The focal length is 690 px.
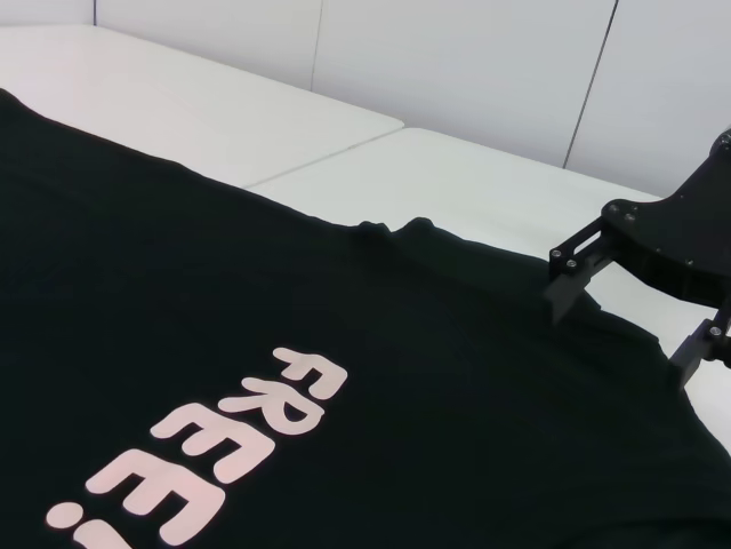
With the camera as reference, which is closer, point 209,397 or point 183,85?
point 209,397

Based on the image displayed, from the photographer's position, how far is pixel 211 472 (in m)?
0.303

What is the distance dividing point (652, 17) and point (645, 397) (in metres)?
0.521

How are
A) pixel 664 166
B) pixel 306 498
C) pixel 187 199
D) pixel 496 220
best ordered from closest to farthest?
1. pixel 306 498
2. pixel 187 199
3. pixel 496 220
4. pixel 664 166

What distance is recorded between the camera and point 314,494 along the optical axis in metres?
0.303

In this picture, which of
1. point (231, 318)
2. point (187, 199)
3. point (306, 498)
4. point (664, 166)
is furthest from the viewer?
point (664, 166)

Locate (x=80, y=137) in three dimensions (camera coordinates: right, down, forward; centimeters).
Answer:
(-25.0, -12.7, 63.4)

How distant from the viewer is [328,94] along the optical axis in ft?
3.104

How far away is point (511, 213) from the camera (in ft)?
2.202

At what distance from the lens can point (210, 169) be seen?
630mm

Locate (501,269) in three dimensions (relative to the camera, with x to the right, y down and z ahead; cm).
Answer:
(11.2, -0.7, 54.0)

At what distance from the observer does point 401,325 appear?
441 mm

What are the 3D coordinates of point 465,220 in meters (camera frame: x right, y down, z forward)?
(0.099, -0.053, 0.635)

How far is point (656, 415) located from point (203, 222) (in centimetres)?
33.3

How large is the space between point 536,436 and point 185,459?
0.584 ft

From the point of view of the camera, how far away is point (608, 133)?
0.823 meters

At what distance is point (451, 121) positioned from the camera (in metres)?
0.893

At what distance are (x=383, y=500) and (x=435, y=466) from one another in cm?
3.8

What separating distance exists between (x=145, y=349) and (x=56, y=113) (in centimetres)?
40.4

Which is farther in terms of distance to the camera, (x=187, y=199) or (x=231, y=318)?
(x=187, y=199)

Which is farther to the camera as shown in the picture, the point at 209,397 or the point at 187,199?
the point at 187,199

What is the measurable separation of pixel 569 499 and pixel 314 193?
0.376 meters

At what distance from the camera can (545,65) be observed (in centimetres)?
82.4
